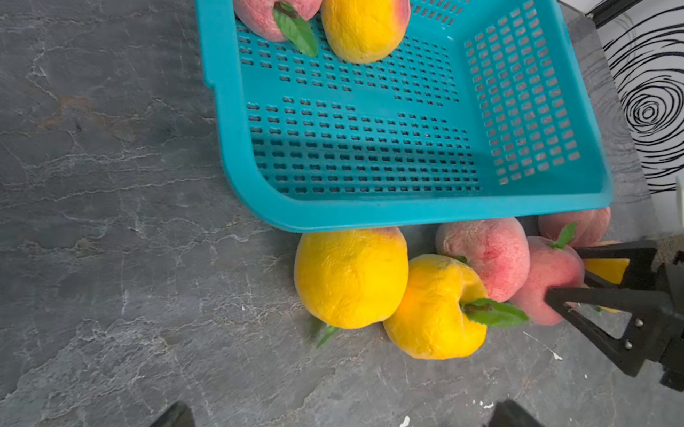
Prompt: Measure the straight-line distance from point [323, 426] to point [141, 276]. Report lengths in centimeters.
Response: The 3D distance between point [323, 426] and point [141, 276] comes to 15.1 cm.

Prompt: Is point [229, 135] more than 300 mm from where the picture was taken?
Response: nope

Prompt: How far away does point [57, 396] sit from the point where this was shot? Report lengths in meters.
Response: Measured from the camera, point [57, 396] is 0.181 m away.

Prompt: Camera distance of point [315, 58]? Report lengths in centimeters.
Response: The distance between the lens and point [315, 58] is 31.7 cm.

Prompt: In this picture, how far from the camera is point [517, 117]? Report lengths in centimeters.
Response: Measured from the camera, point [517, 117] is 38.3 cm away.

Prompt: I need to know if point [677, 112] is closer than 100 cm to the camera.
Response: yep

